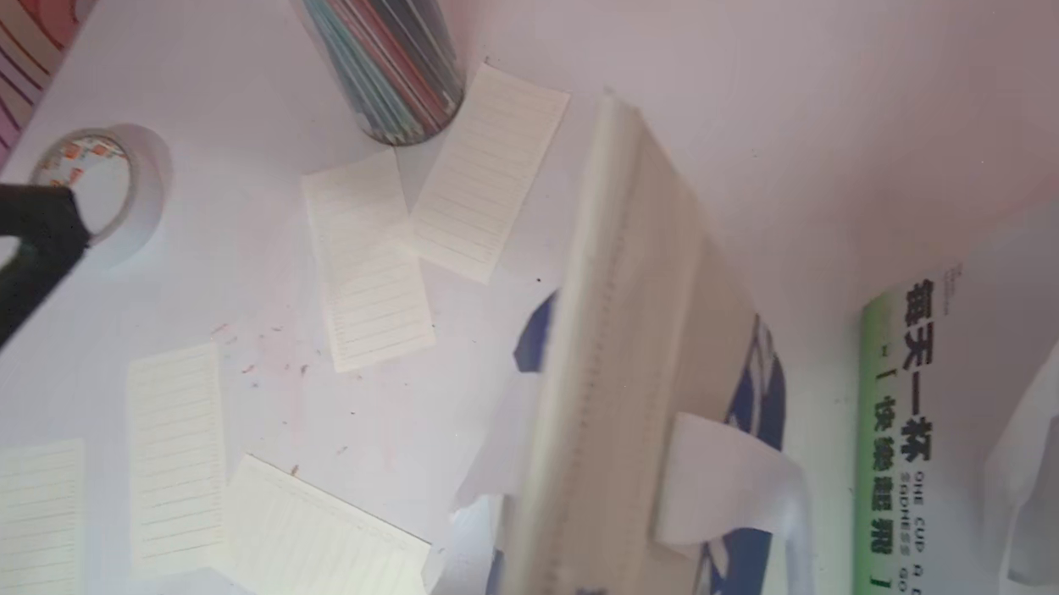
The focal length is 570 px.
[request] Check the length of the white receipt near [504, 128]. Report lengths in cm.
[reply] At its longest, the white receipt near [504, 128] measures roughly 14.1 centimeters.
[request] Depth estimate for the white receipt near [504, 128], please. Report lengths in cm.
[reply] The white receipt near [504, 128] has a depth from the camera of 40.4 centimeters.
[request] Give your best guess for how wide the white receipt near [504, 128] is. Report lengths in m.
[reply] To fit around the white receipt near [504, 128], the fingers should spread 0.069 meters.
